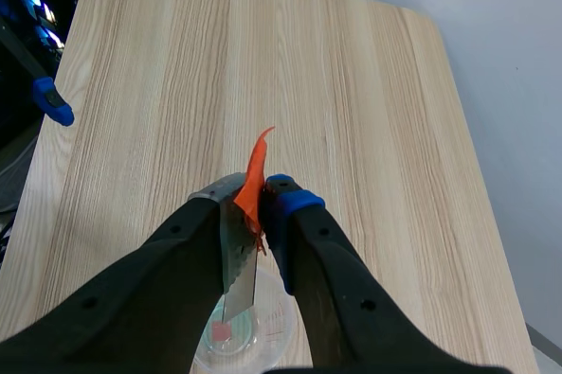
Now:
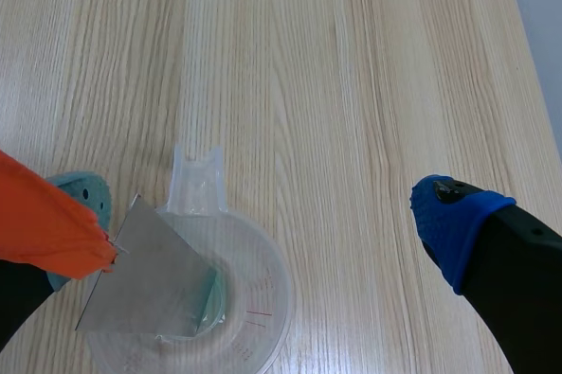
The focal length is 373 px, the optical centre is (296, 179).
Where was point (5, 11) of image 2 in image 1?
[113, 139]
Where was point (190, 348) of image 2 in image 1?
[229, 361]
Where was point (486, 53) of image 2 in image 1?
[438, 149]
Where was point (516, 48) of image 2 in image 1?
[462, 144]
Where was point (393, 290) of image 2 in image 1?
hidden
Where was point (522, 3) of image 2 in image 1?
[476, 100]
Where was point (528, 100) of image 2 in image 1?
[471, 183]
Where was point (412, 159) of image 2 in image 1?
[381, 230]
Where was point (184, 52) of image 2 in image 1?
[223, 160]
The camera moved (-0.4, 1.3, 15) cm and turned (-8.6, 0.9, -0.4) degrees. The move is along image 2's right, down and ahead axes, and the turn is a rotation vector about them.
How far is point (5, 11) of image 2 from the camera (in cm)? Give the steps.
Same point in image 1: (113, 139)
Lens distortion: too large to triangulate
Depth ≈ 28.0 cm
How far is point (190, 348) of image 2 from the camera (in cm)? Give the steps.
Same point in image 1: (229, 361)
Lens distortion: small
Corrected for the turn = (229, 361) rotated by (8.6, -0.9, 0.4) degrees = (226, 296)
Parallax in y = 296 - 348 = -52 px
Pixels from centre = 296 - 179 = 117 px
Depth = (focal length · move down - pixels from centre · move ahead) / parallax = (373 · 1.3 - 117 · 15) / (-52) = (484.9 - 1755) / (-52) = -1270.1 / (-52) = 24.4 cm
